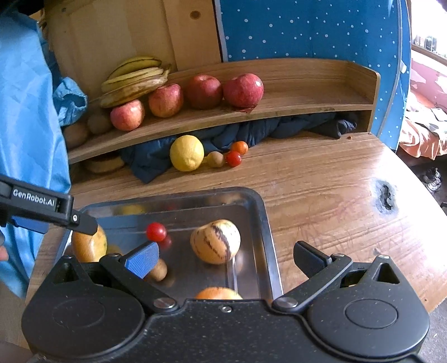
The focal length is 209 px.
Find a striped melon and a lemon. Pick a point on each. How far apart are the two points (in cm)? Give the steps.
Striped melon: pixel (216, 242), depth ≈ 19.8 cm
Lemon: pixel (187, 152), depth ≈ 31.8 cm
Difference in the image plane ≈ 12.0 cm
Depth difference = 31.8 - 19.8 = 12.0 cm
Total distance = √(difference in the image plane² + depth difference²) = √(12.0² + 12.0²) = 17.0 cm
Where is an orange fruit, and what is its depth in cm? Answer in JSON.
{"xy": [218, 293], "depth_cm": 16.7}
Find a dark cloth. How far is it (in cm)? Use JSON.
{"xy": [279, 128], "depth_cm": 37.5}
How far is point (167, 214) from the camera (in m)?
0.29
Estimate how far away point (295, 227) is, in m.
0.25
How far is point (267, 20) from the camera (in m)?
0.30
